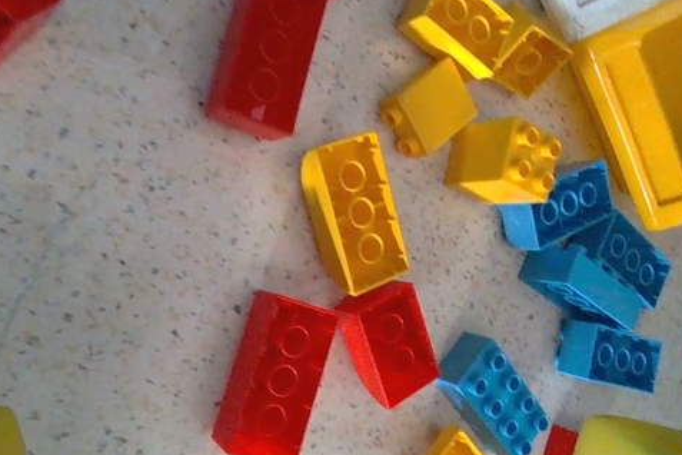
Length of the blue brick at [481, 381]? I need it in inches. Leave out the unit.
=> 2.5
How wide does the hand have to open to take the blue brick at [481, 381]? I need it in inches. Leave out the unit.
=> 1.4
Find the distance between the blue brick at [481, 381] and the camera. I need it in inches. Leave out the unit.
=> 10.6
